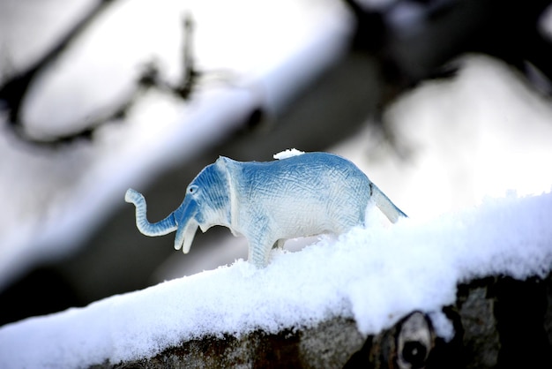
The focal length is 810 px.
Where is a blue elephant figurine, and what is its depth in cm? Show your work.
Pixel: (271, 200)
Edges: (136, 214), (382, 192)
Size in pixels = sqrt((382 - 136)^2 + (214 - 192)^2) = 247 px
Physical size: about 5.6 cm
Distance from the camera = focal length * physical size / size in pixels = 810 * 5.6 / 247 = 18.4 cm
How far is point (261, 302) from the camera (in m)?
0.17
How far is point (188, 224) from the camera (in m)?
0.19
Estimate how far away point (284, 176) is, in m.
0.18
